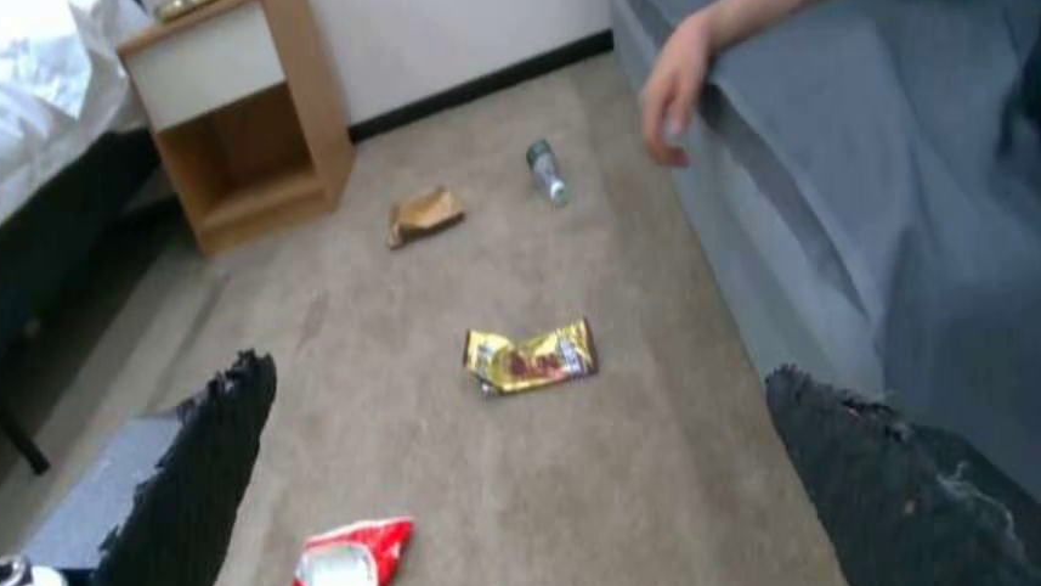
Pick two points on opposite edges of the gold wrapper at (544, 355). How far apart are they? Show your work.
Real size ≈ 19.8 cm
Opposite edges: (464, 364), (595, 351)
Apparent size = √((595 − 464)² + (364 − 351)²) = 132 px
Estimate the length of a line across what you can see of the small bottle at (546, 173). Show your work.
Real size ≈ 14.3 cm
Opposite edges: (534, 142), (558, 203)
Apparent size = √((558 − 534)² + (203 − 142)²) = 66 px
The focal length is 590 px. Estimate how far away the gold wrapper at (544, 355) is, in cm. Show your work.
Distance = focal length × real size ÷ apparent size = 590 × 19.8 ÷ 132 = 88.5 cm
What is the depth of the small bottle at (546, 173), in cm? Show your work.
Distance = focal length × real size ÷ apparent size = 590 × 14.3 ÷ 66 = 127.8 cm
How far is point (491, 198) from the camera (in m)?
1.361
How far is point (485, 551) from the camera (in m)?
0.732
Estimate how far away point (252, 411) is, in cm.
11.2
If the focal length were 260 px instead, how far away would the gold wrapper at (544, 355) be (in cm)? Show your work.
Distance = focal length × real size ÷ apparent size = 260 × 19.8 ÷ 132 = 39.0 cm
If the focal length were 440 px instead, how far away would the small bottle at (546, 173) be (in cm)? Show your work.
Distance = focal length × real size ÷ apparent size = 440 × 14.3 ÷ 66 = 95.3 cm
